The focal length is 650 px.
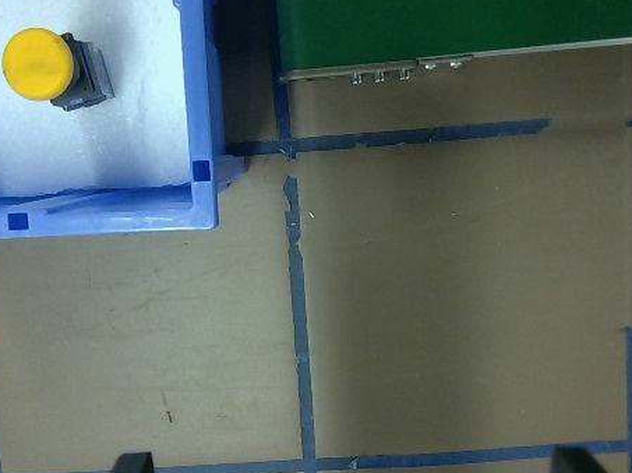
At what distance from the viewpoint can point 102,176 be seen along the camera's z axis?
1.404ft

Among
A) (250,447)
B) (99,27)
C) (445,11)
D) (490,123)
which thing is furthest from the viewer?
(250,447)

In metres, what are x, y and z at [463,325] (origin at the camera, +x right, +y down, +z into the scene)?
(0.107, 0.065, 0.474)

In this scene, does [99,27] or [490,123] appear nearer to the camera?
[99,27]

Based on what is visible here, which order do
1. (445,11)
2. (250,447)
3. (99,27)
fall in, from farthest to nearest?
(250,447) > (99,27) > (445,11)

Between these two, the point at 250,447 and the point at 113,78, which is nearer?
the point at 113,78

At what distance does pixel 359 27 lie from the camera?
0.376 meters

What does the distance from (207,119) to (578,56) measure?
10.91 inches

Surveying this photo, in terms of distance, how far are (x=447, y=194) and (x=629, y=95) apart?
0.142m

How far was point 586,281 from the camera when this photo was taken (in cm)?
47.1

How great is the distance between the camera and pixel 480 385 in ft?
1.575

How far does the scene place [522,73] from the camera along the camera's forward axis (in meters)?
0.452

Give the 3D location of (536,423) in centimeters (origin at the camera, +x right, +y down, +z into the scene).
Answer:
(16.3, 13.8, 48.4)

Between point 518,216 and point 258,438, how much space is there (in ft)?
0.821

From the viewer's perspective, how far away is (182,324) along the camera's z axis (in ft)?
1.552

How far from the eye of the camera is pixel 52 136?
0.425 metres

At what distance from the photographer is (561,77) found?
0.452m

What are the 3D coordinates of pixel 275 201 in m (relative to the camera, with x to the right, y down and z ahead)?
(-0.029, -0.025, 0.462)

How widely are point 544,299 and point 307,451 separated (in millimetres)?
207

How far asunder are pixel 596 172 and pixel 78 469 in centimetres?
43.9

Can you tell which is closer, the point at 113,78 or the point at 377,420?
the point at 113,78

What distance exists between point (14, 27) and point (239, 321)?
0.821 feet

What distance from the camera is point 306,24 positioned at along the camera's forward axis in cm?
37.5
